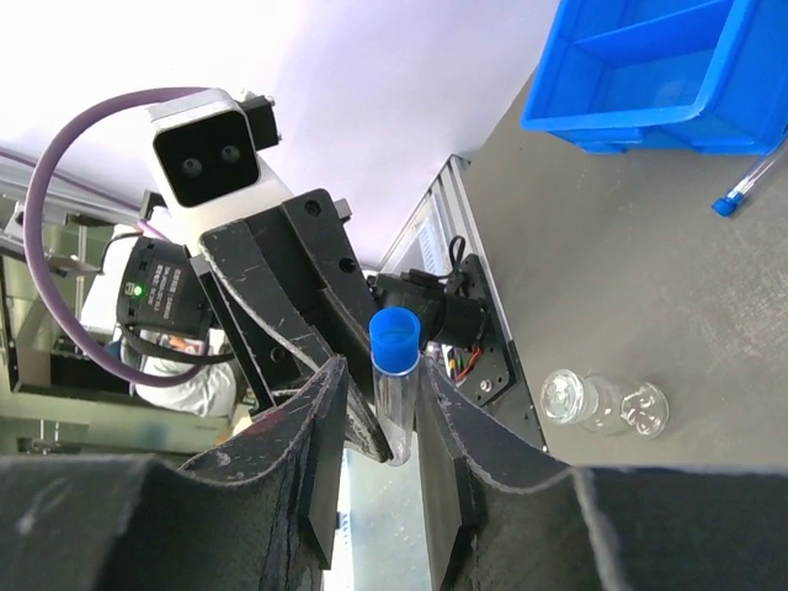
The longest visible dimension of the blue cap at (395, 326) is 2 cm.
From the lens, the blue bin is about 44 cm away.
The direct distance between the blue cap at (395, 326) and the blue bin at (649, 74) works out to 45 cm.
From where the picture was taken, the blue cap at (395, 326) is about 12 cm away.
